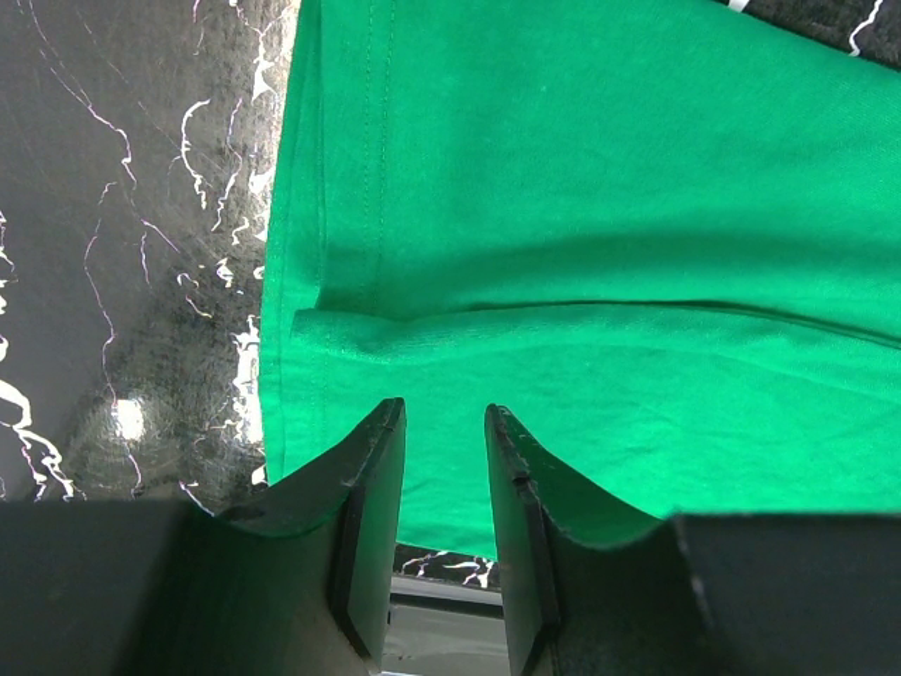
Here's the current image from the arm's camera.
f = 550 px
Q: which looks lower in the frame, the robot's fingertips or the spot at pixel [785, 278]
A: The robot's fingertips
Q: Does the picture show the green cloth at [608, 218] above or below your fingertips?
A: Above
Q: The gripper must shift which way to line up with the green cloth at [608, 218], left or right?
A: Right
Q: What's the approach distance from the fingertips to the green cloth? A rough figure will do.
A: Around 8 centimetres
